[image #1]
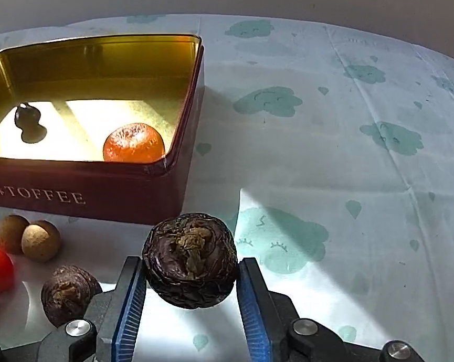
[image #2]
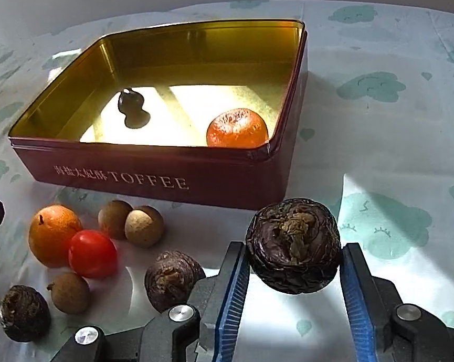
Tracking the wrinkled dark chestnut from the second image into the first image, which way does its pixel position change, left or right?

left

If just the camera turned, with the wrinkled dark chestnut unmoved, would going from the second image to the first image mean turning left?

no

